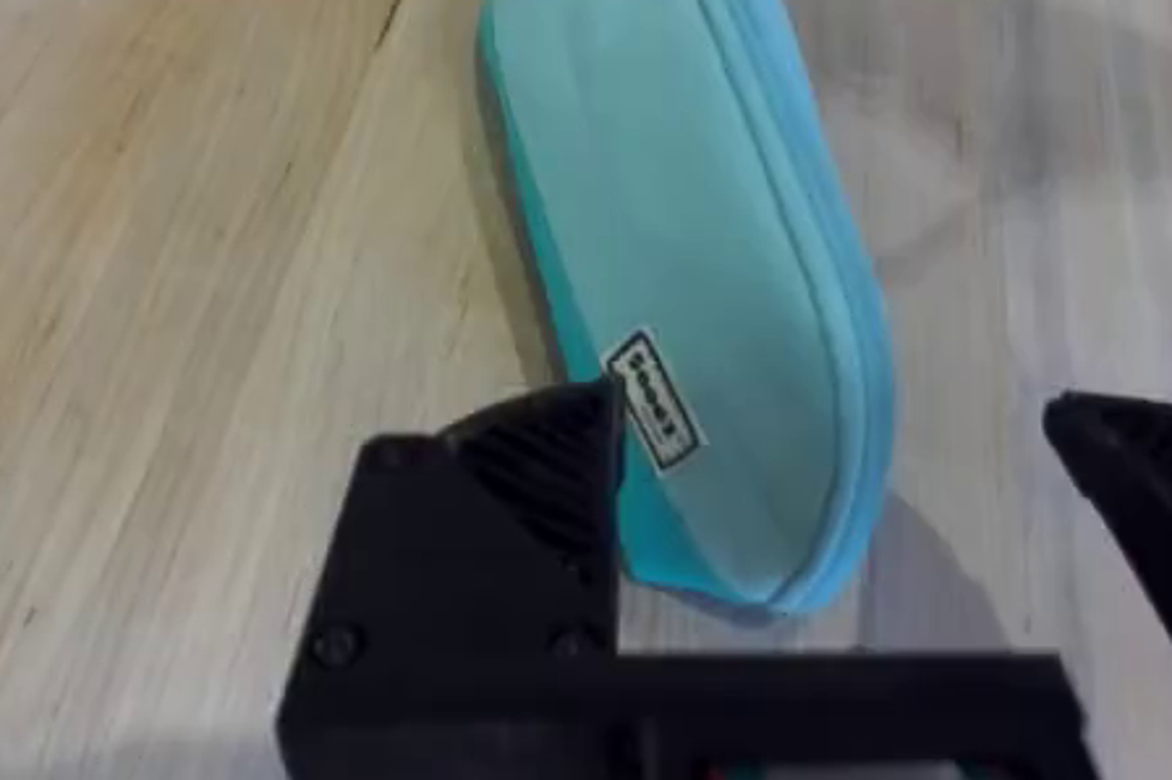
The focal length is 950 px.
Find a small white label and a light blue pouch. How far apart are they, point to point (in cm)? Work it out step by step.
Small white label: pixel (660, 414), depth ≈ 23.4 cm
Light blue pouch: pixel (702, 257), depth ≈ 21.4 cm
Offset in the image plane ≈ 3.8 cm
Depth offset = 23.4 − 21.4 = 2.0 cm
Distance = √(offset in the image plane² + depth offset²) = √(3.8² + 2.0²) = 4.3 cm
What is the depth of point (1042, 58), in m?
0.384
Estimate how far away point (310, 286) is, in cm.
27.6
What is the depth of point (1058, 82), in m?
0.380
